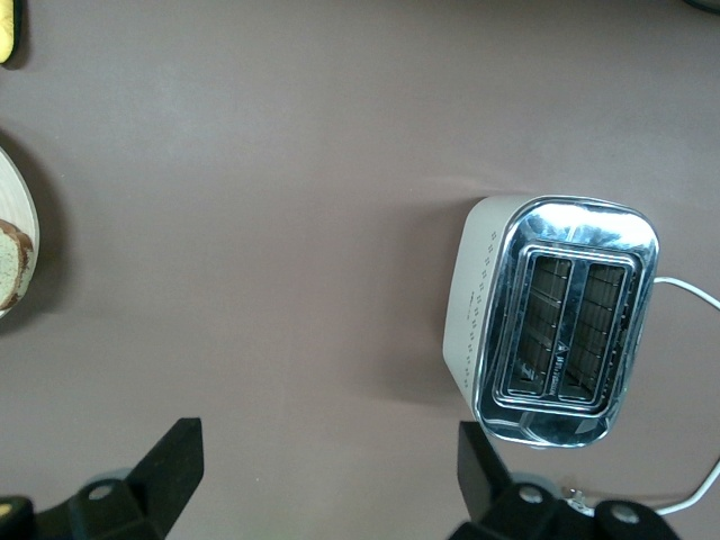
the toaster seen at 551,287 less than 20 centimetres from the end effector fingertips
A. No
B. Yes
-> A
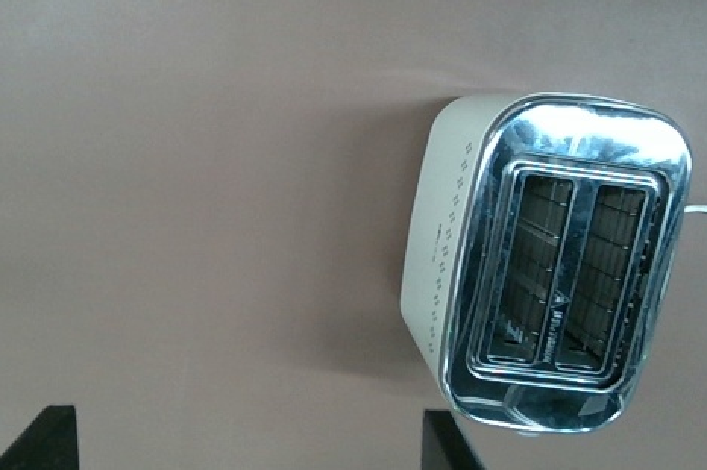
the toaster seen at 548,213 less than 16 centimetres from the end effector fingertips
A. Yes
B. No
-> B
